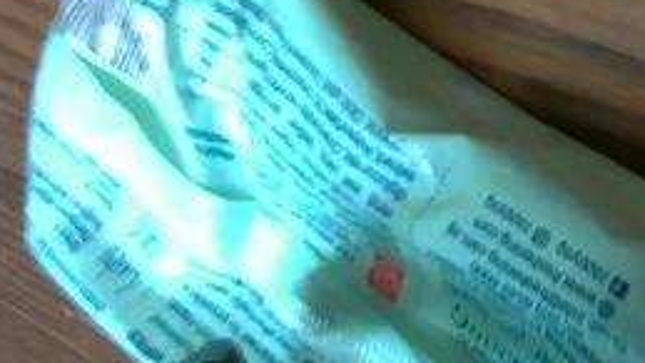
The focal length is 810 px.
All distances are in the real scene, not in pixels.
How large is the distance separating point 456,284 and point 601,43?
3.5 cm

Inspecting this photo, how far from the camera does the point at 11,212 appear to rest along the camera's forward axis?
204 mm

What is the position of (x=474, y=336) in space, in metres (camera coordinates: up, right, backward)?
(-0.018, 0.018, -0.093)

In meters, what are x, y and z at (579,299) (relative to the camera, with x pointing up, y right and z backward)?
(-0.013, 0.027, -0.083)

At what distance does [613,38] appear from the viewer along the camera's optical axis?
0.095m

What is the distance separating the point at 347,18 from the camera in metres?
0.102

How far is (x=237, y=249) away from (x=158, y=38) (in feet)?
0.098

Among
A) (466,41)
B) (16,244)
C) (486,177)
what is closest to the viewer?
(486,177)

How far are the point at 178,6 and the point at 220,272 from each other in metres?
0.036

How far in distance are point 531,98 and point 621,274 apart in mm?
34

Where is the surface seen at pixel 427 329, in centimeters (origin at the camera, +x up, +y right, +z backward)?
(-1.7, 1.3, -9.7)

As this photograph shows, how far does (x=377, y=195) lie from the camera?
98 mm

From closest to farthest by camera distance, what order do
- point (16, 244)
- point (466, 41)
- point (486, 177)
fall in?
1. point (486, 177)
2. point (466, 41)
3. point (16, 244)

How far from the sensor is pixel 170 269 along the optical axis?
122mm

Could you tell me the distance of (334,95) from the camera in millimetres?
98

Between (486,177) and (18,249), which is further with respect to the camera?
(18,249)

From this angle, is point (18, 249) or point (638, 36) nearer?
point (638, 36)

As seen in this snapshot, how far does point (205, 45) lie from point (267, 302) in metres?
0.034

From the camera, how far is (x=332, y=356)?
0.106m

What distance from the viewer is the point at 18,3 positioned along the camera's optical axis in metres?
0.172

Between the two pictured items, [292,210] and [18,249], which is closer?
[292,210]

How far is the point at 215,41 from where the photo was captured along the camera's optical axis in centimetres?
10.8
